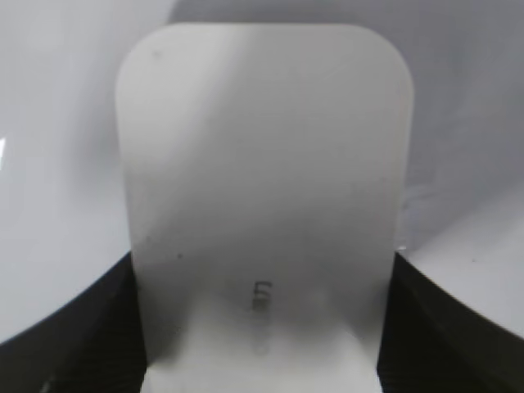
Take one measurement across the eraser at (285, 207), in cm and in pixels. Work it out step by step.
True size ~ 6.0 cm
Endpoints: (128, 207), (399, 207)
Size in pixels = 399 - 128 = 271 px
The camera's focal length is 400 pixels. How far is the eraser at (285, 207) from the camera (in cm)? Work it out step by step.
Distance from the camera = focal length * true size / size in pixels = 400 * 6.0 / 271 = 8.9 cm
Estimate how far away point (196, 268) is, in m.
0.091
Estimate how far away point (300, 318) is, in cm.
9.5
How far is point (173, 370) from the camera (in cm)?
10.0
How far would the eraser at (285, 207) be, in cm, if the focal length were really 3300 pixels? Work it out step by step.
Distance from the camera = focal length * true size / size in pixels = 3300 * 6.0 / 271 = 73.1 cm
